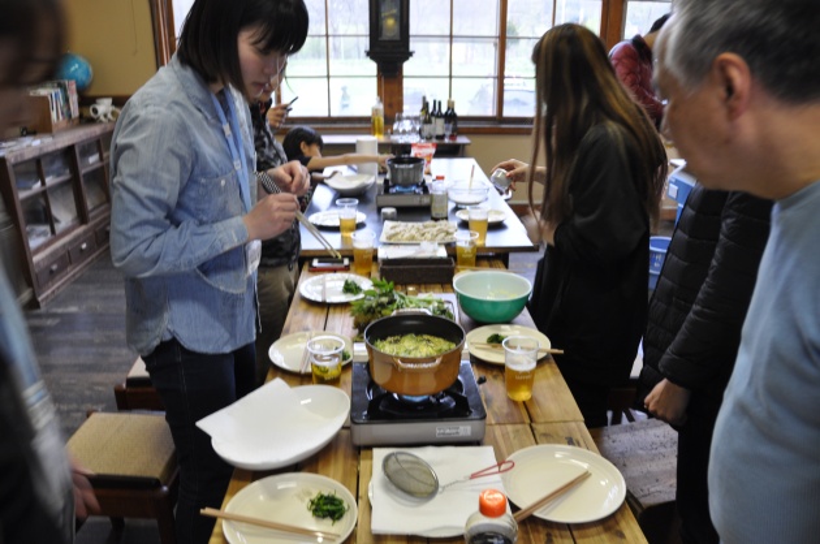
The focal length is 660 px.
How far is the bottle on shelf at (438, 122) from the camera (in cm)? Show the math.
Endpoints: (438, 100), (439, 139)
Actual span ≈ 31.8 cm
Span in pixels = √((439 - 438)² + (139 - 100)²) = 39 px
Depth = focal length × actual span / span in pixels = 660 × 31.8 / 39 = 538.2 cm
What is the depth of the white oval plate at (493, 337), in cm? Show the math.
Endpoints: (466, 345), (550, 345)
Actual span ≈ 23.4 cm
Span in pixels = 550 - 466 = 84 px
Depth = focal length × actual span / span in pixels = 660 × 23.4 / 84 = 183.9 cm
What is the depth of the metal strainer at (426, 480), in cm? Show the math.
Endpoints: (382, 459), (510, 470)
Actual span ≈ 23.9 cm
Span in pixels = √((510 - 382)² + (470 - 459)²) = 128 px
Depth = focal length × actual span / span in pixels = 660 × 23.9 / 128 = 123.2 cm
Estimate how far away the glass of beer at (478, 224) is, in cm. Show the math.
Endpoints: (478, 206), (478, 247)
Actual span ≈ 16.4 cm
Span in pixels = 247 - 206 = 41 px
Depth = focal length × actual span / span in pixels = 660 × 16.4 / 41 = 264.0 cm
